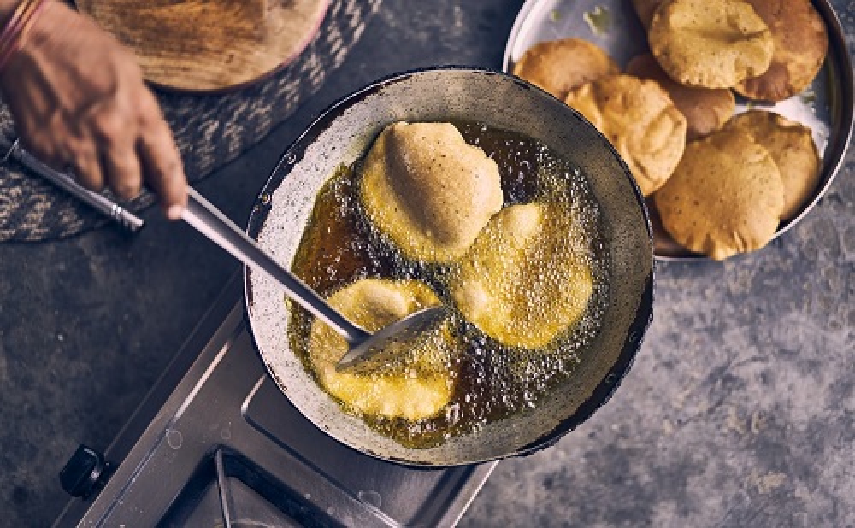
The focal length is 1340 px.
the frying pan at (491, 111) measured width (m): 0.301
the puffed fried dough at (394, 376) grasp width (m): 0.115
range to the metal slotted spoon at (308, 298) (m): 0.951
